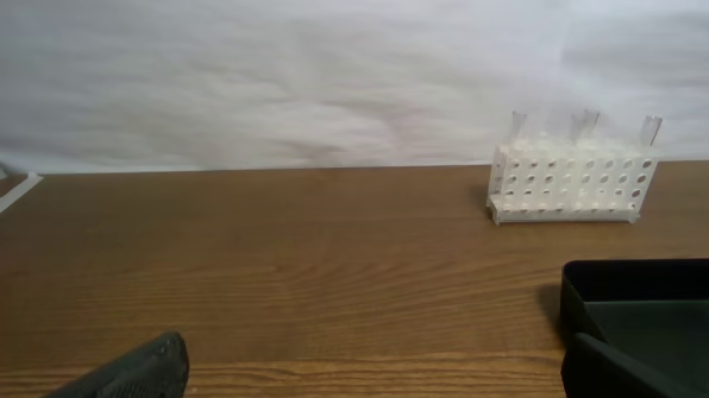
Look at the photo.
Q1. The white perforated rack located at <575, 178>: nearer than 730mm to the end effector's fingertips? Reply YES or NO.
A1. YES

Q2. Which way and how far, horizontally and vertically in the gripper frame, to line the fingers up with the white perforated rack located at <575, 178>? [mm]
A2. right 228mm; down 87mm

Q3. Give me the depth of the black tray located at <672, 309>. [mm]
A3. 343mm

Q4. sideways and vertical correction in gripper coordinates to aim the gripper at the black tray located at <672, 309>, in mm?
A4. right 263mm; down 153mm

